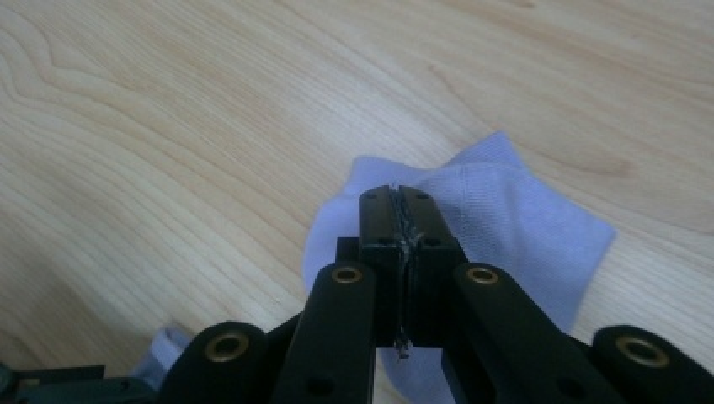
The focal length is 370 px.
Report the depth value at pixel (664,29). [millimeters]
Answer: 171 millimeters
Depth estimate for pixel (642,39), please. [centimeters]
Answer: 17.0 centimeters
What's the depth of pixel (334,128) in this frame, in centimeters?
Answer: 17.6 centimeters
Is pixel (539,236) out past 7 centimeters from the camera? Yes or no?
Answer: yes
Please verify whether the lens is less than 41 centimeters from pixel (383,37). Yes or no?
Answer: yes
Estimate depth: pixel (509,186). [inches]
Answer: 4.9 inches
